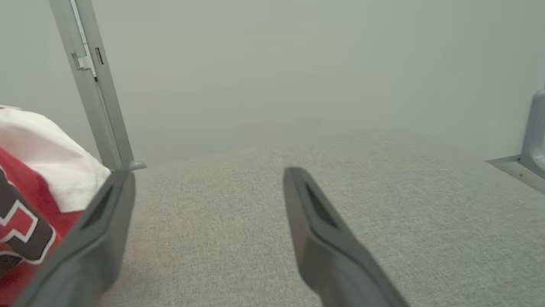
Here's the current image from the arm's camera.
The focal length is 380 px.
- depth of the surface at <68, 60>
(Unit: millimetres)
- 685 mm or so.
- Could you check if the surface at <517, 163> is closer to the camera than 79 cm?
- no
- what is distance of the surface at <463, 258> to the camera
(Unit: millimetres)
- Around 318 mm.
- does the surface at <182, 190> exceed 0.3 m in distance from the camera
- yes
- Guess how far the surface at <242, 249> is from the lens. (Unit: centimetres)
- 33.0 cm or so.
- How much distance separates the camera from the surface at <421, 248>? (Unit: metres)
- About 0.329 m from the camera.
